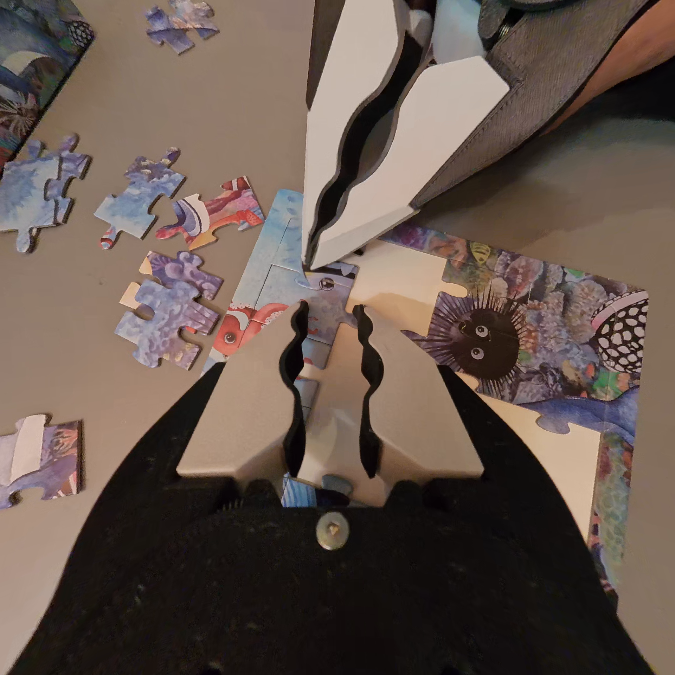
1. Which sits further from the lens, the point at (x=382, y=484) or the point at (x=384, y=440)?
The point at (x=382, y=484)
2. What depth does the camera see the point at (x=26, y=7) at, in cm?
16.4 cm
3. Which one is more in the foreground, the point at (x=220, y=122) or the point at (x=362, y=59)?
The point at (x=362, y=59)
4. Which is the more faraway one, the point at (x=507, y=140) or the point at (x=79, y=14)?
The point at (x=79, y=14)
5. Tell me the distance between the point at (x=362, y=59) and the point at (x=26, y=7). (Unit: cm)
22.3 cm
